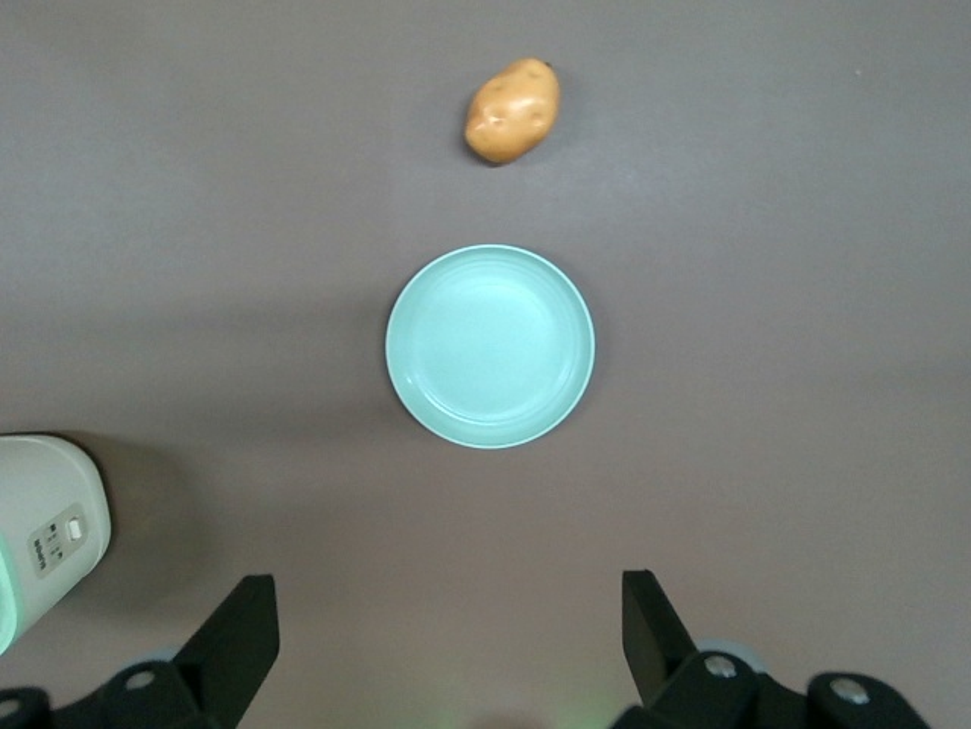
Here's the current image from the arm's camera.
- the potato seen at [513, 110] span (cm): 9.4
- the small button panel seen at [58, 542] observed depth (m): 0.516
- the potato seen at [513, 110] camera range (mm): 486
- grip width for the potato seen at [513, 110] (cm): 6.6
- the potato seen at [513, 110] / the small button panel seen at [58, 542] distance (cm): 54.9
